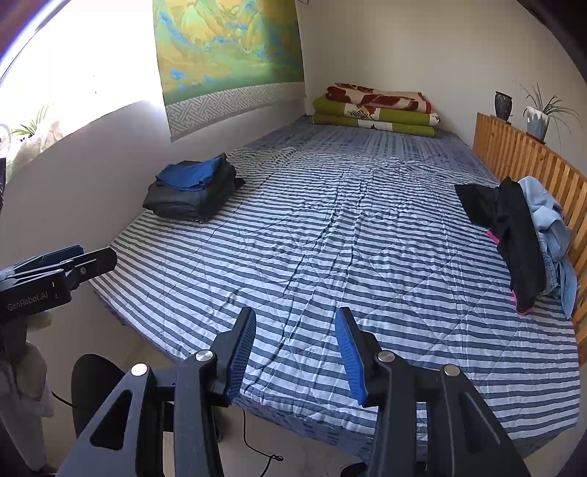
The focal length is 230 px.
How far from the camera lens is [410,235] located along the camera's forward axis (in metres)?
0.46

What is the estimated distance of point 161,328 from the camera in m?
0.35

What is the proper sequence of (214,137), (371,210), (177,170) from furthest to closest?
(214,137) > (177,170) > (371,210)

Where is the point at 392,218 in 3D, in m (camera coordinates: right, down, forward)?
(0.239, -0.088, 0.509)

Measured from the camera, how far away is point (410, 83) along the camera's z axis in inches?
49.50

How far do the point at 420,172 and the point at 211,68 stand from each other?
0.99 metres

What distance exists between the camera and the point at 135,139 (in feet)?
1.86

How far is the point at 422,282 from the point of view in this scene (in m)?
0.36

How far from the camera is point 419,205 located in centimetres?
53.8

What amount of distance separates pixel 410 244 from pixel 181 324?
18.81 inches

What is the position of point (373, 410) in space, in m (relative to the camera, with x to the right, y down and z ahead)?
(0.099, 0.195, 0.222)

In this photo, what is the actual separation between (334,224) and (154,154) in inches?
27.65

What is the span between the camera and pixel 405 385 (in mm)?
61

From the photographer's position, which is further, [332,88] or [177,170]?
[332,88]

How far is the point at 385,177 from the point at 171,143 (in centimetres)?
80.8

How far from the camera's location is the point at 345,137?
1.13m

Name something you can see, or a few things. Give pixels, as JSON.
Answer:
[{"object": "slatted wooden rail", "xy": [532, 169]}, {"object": "potted plant", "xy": [538, 117]}]

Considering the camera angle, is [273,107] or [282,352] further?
[273,107]
